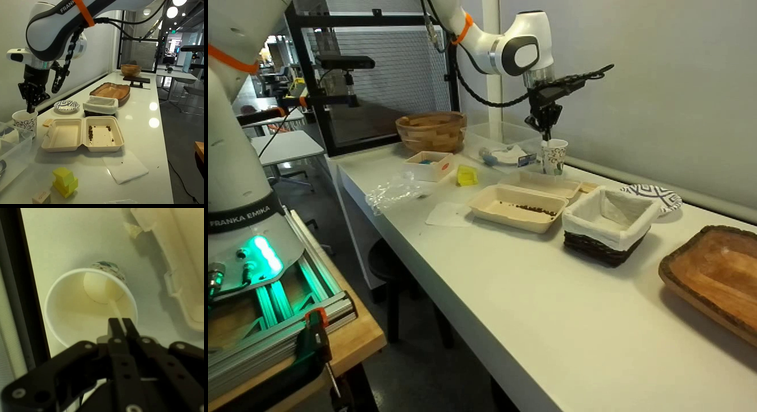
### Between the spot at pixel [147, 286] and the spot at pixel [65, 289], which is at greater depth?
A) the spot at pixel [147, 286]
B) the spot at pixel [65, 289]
A

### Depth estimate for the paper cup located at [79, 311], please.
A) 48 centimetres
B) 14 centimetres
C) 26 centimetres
C

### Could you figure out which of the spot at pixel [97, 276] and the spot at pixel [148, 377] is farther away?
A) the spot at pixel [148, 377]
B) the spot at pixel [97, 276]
B

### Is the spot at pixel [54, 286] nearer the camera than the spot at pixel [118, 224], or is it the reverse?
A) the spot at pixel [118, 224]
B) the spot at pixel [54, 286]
B

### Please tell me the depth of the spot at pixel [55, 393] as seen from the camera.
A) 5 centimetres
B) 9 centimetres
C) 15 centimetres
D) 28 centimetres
B

